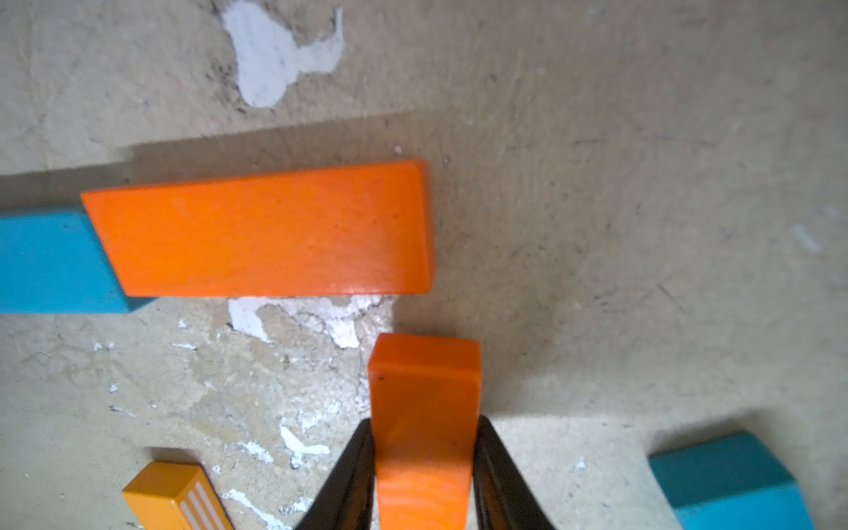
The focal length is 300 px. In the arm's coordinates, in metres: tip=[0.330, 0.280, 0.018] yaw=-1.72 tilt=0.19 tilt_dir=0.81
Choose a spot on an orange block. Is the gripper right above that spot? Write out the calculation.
Orange block: pixel (424, 380)
Where the gripper would land: (423, 433)
Error right in the picture: about 0.002 m
Error up in the picture: about 0.029 m
Picture right, in the arm's axes = (cos(yaw), sin(yaw)) = (cos(-1.72), sin(-1.72)) = (-0.149, -0.989)
Picture up, in the arm's axes = (-sin(yaw), cos(yaw)) = (0.989, -0.149)
Move = error right * picture right + error up * picture up = 0.002 * (-0.149, -0.989) + 0.029 * (0.989, -0.149) = (0.028, -0.006) m
Goal = tip + move = (0.330, 0.280) + (0.028, -0.006) = (0.358, 0.274) m
Distance to move = sqrt(0.028^2 + (-0.006)^2) = 0.029 m
Lined up (within 0.02 m)? 0.029 >= 0.02, so no
